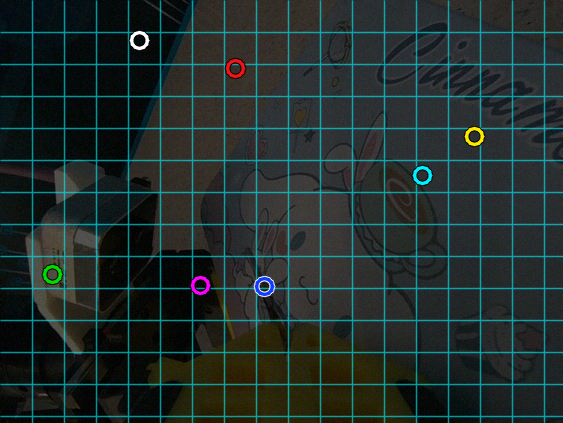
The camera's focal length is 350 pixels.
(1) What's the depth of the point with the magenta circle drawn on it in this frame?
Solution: 7.5 in
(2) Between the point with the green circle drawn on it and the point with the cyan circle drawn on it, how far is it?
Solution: 5.2 in
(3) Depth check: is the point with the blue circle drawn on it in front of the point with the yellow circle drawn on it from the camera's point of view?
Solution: No
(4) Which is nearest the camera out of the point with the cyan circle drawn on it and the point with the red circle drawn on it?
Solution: The point with the cyan circle drawn on it
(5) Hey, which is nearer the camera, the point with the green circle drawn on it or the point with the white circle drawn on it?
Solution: The point with the green circle drawn on it
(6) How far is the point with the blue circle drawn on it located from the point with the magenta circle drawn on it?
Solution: 3.1 in
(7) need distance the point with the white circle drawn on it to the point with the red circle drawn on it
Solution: 12.9 in
